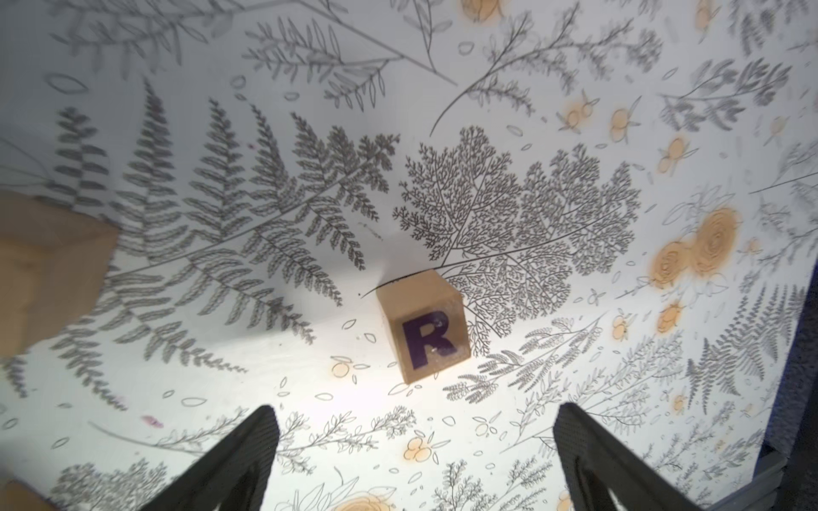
Q1. How far is the flowery cloth at column 221, row 375 from my fingertips (centimeters)?
A1. 8

